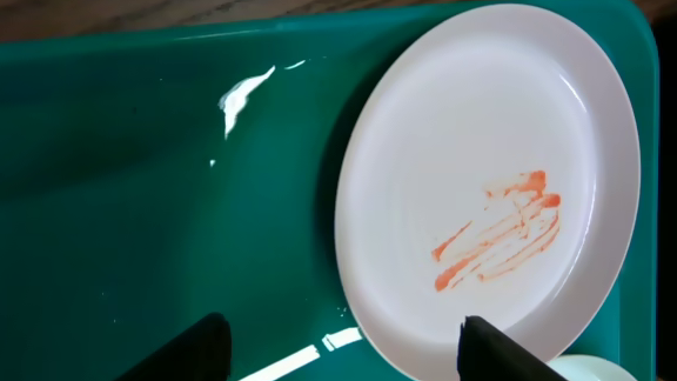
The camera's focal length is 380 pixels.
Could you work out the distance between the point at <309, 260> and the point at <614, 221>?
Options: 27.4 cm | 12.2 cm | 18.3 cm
18.3 cm

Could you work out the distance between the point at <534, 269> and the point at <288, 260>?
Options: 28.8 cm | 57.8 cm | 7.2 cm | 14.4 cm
14.4 cm

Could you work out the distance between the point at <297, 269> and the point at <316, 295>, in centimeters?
1.6 cm

